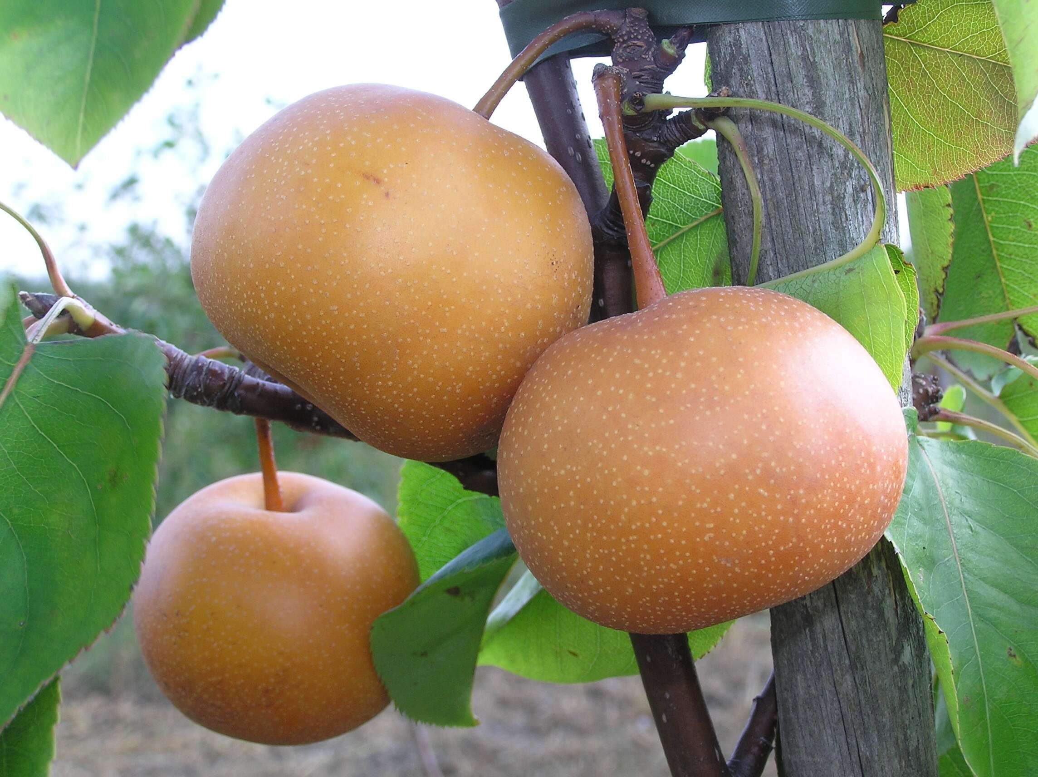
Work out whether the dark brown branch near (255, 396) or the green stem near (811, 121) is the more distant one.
the dark brown branch
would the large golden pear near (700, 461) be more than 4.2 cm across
yes
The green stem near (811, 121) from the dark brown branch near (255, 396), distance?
roughly 16.0 cm
